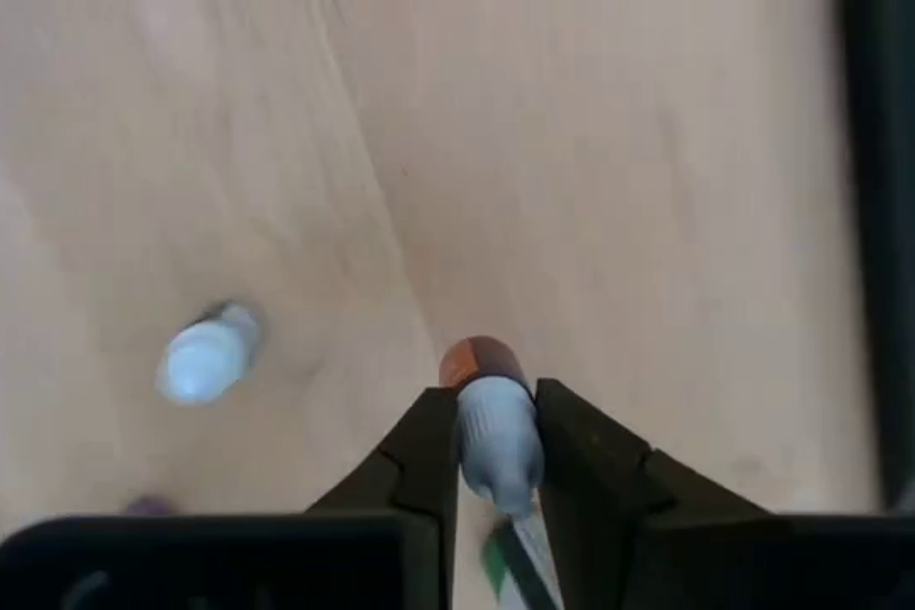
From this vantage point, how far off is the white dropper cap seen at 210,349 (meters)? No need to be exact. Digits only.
0.15
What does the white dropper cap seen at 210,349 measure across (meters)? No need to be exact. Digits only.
0.02
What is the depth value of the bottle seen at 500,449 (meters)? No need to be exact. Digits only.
0.09
